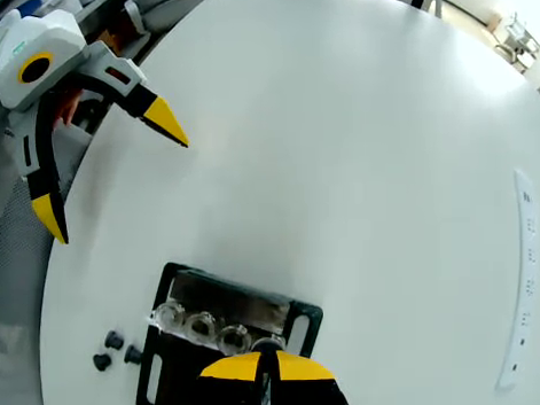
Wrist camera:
* **range to the spot at <366, 378>:** 158 mm.
* **range to the spot at <408, 212>:** 206 mm.
* **range to the spot at <420, 344>:** 164 mm.
* **range to the spot at <365, 192>:** 214 mm.
